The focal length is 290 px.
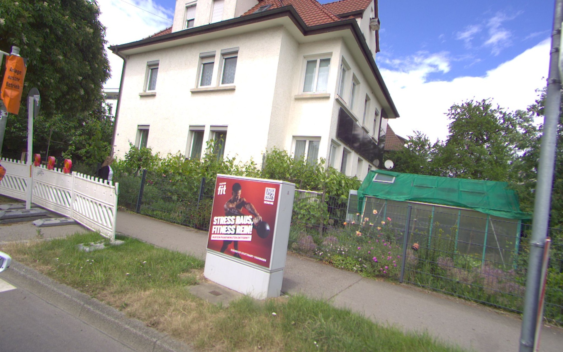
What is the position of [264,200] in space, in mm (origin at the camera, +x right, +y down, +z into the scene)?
(-222, 197, 3541)

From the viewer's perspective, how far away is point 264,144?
34.7 feet

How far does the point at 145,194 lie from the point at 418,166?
59.3ft

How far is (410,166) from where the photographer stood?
21.1 m

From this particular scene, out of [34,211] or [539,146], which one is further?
[539,146]

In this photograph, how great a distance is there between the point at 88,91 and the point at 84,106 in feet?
1.85

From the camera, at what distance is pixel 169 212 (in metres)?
9.64

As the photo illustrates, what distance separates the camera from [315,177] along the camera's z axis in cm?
1062

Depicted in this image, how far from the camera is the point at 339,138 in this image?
11.6 meters

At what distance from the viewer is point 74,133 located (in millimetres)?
16110

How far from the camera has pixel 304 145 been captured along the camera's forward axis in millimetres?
11494

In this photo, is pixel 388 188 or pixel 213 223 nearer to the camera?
pixel 213 223

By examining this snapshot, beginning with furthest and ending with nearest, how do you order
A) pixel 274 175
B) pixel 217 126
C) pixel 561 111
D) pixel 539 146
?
1. pixel 217 126
2. pixel 274 175
3. pixel 539 146
4. pixel 561 111

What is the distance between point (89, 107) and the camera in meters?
9.41

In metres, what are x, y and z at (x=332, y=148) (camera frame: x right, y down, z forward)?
(2.00, -1.35, 11.57)

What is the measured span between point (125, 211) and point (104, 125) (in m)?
11.9

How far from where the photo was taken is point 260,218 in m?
3.53

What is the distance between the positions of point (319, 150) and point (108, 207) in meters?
7.64

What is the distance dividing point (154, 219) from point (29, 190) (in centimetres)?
300

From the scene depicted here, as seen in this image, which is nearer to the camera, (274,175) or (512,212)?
(512,212)

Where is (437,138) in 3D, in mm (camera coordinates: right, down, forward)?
(11811, -3327, 22033)

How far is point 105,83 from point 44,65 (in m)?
3.48

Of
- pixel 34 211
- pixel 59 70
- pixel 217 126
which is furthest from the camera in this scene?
pixel 217 126
